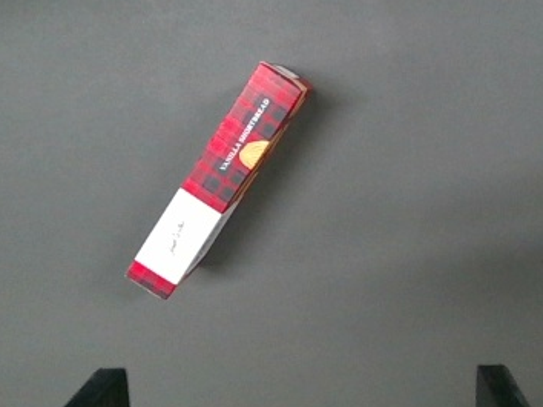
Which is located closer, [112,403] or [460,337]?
[112,403]

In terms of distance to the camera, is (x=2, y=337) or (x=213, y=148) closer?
(x=213, y=148)

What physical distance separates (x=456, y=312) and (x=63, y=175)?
397 mm

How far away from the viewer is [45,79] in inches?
22.41

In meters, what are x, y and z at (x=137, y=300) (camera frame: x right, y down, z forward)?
(-0.129, 0.094, 0.607)

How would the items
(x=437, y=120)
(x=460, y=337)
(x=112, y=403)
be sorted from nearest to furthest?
(x=112, y=403) → (x=437, y=120) → (x=460, y=337)

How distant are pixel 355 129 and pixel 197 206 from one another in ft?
0.537

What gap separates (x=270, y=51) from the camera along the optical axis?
536 millimetres

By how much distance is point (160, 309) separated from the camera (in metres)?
0.604

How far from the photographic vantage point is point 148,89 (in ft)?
1.834

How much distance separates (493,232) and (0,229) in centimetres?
47.1

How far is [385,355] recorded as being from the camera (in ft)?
1.914

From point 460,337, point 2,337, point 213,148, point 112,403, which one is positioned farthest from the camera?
point 2,337

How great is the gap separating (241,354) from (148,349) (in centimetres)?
9.4

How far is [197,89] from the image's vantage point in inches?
21.76

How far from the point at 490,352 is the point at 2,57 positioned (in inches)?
21.31

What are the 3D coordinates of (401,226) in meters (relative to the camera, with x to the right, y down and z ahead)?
(0.123, 0.022, 0.554)

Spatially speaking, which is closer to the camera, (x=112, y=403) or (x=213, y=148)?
(x=112, y=403)

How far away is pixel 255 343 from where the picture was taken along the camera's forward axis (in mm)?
597

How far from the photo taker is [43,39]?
56.1 cm

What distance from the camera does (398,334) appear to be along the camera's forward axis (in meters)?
0.578

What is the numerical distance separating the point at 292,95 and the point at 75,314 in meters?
0.323

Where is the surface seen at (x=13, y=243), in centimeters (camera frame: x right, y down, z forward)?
(-24.7, 3.8, 60.7)
